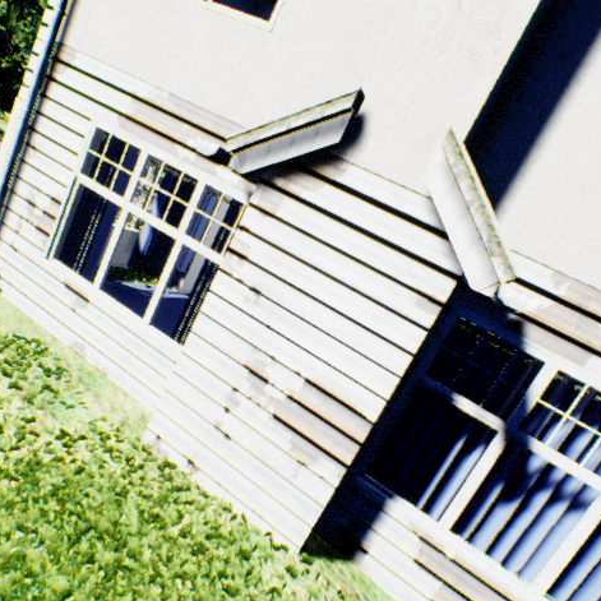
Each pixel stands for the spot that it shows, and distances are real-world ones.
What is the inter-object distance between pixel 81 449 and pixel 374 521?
9.69 ft

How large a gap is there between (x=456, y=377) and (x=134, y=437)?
3405mm

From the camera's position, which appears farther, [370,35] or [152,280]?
[152,280]

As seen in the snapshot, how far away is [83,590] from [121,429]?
1.96 metres

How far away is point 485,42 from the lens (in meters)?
3.21

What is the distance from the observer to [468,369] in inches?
155

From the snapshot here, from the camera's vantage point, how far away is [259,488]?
12.5 ft

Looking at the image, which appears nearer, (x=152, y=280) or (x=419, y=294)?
(x=419, y=294)

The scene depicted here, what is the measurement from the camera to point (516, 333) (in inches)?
141

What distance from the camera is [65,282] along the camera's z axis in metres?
5.63

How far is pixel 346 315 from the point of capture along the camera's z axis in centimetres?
355

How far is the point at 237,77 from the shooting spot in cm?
471

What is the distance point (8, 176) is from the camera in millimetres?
5930

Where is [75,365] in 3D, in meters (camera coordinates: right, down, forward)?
(-2.85, 0.84, 5.24)

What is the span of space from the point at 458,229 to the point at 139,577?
11.2 feet

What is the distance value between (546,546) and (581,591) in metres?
0.53

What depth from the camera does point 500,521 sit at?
3.79 meters

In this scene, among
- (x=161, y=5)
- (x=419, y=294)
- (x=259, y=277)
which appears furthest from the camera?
(x=161, y=5)

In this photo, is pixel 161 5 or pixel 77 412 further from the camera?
pixel 161 5

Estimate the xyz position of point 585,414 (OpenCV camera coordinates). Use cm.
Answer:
(269, 108, 371)

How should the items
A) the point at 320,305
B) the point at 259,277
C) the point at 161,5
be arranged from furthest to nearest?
the point at 161,5 → the point at 259,277 → the point at 320,305

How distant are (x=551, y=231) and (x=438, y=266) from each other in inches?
44.6

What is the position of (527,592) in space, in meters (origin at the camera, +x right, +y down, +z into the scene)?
(2.08, 2.67, 3.50)
